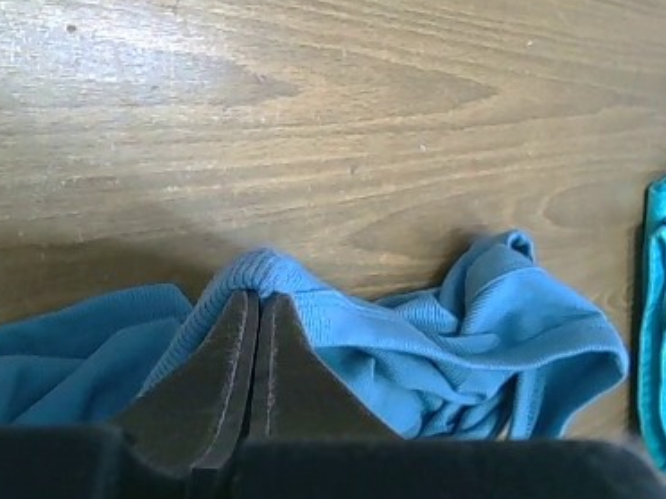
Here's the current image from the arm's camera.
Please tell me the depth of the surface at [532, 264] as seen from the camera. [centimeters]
~34.2 centimeters

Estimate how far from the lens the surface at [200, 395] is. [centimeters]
~9.0 centimeters

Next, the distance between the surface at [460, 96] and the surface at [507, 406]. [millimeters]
~159 millimeters

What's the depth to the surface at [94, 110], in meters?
~0.222 meters

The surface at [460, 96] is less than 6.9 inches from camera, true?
no

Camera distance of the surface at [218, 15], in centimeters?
~24.6 centimeters

